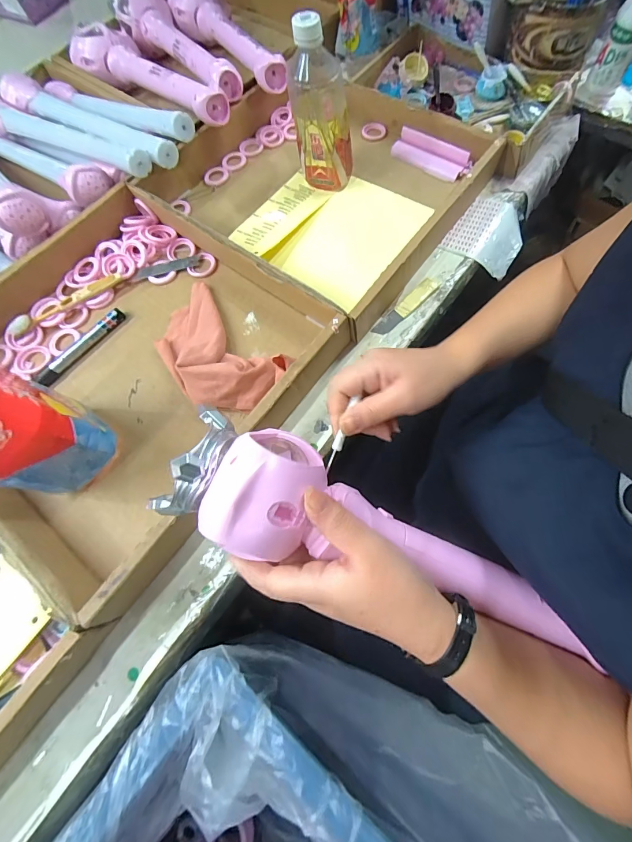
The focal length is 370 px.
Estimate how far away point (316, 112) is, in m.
0.438
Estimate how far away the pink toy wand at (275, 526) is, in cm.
26.8
